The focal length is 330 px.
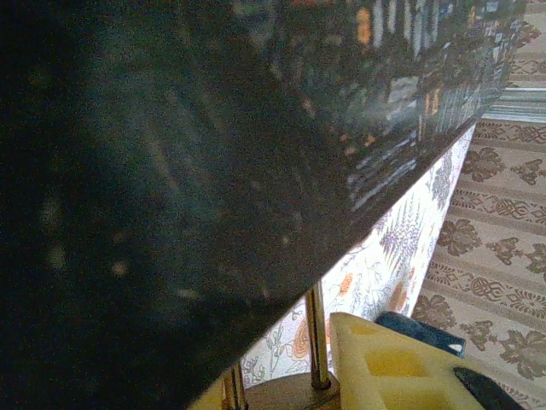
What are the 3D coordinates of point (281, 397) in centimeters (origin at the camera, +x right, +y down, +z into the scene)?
(0.1, 4.5, 7.7)

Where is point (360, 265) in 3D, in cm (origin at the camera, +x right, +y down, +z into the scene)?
(7.4, 5.2, 29.0)

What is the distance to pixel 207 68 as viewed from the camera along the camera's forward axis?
0.040 meters

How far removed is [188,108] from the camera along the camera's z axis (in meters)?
0.040

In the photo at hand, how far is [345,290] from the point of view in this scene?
0.916 ft

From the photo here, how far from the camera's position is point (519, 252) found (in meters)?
0.524

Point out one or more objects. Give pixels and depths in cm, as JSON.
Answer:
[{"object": "painted box", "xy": [212, 171], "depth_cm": 4.4}]

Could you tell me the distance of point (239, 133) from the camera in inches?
1.78

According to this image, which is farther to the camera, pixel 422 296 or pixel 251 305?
pixel 422 296

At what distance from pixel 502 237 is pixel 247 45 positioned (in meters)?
0.631

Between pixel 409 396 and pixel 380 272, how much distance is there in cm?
29.4

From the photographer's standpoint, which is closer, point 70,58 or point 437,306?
point 70,58

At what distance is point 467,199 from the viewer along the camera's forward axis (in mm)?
589

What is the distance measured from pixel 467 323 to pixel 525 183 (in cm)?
25.3

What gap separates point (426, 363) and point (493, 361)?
56.4cm

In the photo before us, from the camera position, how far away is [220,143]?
0.044 m

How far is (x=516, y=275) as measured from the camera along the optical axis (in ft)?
1.693

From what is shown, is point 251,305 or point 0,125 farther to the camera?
point 251,305
